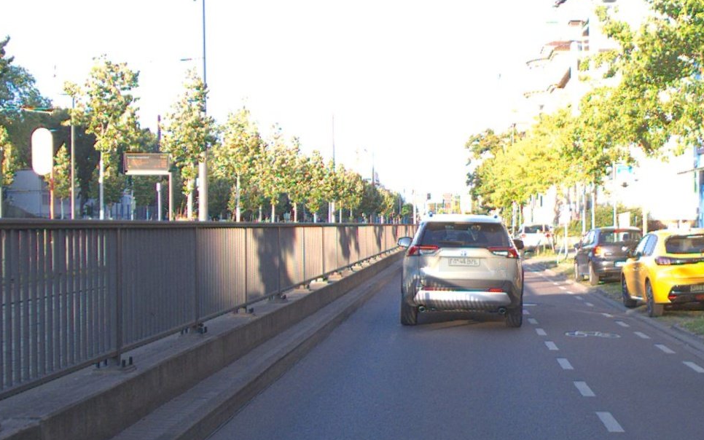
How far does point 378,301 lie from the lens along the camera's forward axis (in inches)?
903

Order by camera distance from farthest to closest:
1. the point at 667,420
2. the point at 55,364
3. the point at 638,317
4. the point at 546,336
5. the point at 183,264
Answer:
1. the point at 638,317
2. the point at 546,336
3. the point at 183,264
4. the point at 667,420
5. the point at 55,364

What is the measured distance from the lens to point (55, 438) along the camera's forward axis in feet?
21.0

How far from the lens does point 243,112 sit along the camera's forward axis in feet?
170

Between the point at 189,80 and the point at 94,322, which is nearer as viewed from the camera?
the point at 94,322

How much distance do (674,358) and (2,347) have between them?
947 centimetres

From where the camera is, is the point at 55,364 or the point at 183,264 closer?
the point at 55,364

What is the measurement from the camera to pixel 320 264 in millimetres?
20104

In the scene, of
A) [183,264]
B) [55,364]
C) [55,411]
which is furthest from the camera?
[183,264]

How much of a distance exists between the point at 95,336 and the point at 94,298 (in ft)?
0.78

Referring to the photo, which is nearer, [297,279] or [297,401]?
[297,401]

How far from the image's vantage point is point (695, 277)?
19.5 metres

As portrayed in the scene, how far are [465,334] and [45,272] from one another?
33.6ft

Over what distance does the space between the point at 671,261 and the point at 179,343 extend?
11.7 metres

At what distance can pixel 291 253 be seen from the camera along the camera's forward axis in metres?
16.7

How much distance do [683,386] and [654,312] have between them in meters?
9.02

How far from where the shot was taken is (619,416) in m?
9.41

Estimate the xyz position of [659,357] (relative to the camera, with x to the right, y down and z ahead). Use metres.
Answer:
(3.70, 1.58, 13.90)

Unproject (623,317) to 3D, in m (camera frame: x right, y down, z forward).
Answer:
(4.70, 1.61, 20.08)

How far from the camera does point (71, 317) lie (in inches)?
293

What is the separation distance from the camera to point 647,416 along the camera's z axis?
9.52 meters

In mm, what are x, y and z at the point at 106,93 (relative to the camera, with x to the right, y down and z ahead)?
(-6391, -3149, 31638)

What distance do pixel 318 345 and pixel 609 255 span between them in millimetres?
16628
